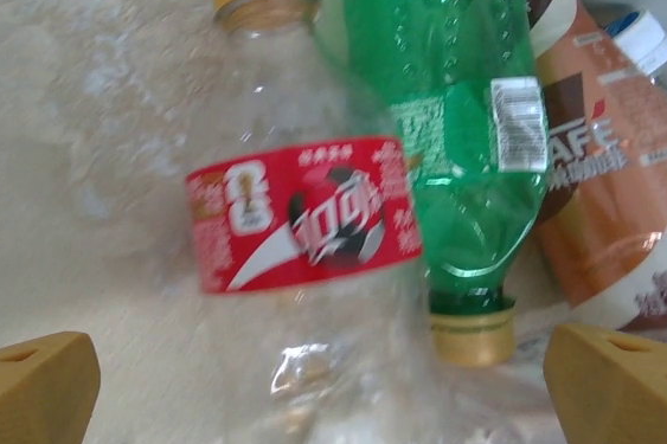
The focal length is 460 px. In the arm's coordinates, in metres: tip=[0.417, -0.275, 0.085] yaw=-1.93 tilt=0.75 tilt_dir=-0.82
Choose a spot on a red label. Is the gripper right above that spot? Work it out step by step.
Red label: pixel (289, 217)
Spot straight below the gripper: (304, 342)
Error right in the image ≈ -0.005 m
Error up in the image ≈ 0.027 m
Image right, in the arm's axes = (cos(yaw), sin(yaw)) = (cos(-1.93), sin(-1.93)) = (-0.352, -0.936)
Image up, in the arm's axes = (-sin(yaw), cos(yaw)) = (0.936, -0.352)
Move = error right · image right + error up · image up = -0.005 · (-0.352, -0.936) + 0.027 · (0.936, -0.352) = (0.027, -0.005) m
New position = tip + move = (0.417, -0.275) + (0.027, -0.005) = (0.444, -0.280) m
Distance to move = √(0.027² + (-0.005)²) = 0.027 m
Lined up (within 0.02 m)? 0.027 ≥ 0.02, so no
